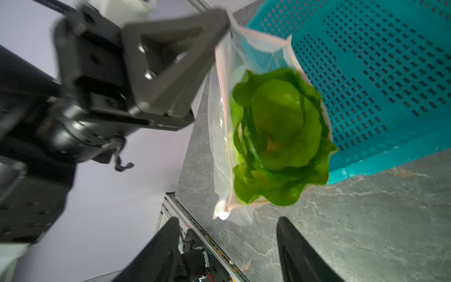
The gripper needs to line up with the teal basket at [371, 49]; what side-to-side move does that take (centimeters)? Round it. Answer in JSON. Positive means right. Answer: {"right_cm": 25}
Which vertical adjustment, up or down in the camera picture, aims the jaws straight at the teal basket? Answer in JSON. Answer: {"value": "up"}
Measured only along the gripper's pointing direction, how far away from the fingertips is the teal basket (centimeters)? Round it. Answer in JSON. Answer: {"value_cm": 25}
